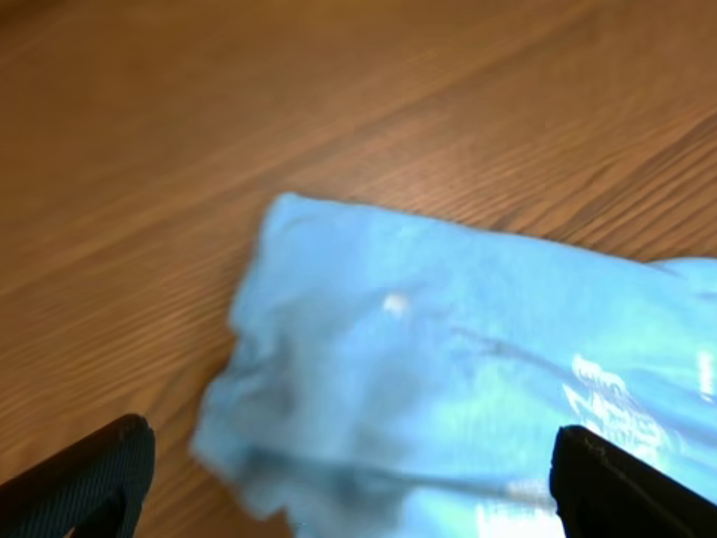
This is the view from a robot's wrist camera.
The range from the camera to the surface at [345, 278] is 30 cm.
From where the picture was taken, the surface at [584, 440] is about 8 cm away.
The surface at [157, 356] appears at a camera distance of 30 cm.
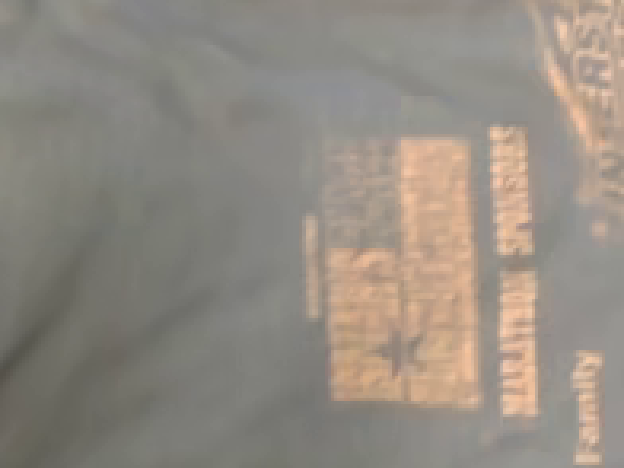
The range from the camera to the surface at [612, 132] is 35 cm.
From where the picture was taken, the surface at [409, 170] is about 35 cm away.
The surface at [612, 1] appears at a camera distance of 35 cm.
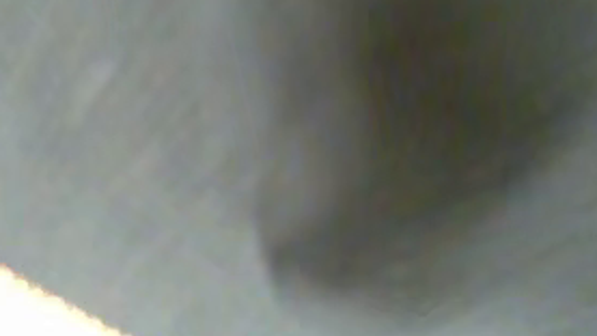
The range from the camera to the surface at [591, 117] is 9 cm.
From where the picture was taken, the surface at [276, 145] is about 11 cm away.
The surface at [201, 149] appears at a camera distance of 12 cm.
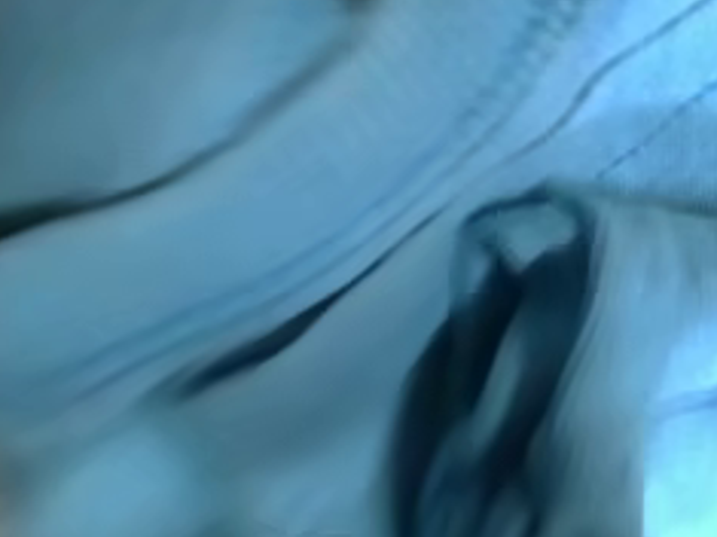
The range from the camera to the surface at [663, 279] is 12 cm.
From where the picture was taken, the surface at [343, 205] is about 10 cm away.
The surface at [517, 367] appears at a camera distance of 12 cm.
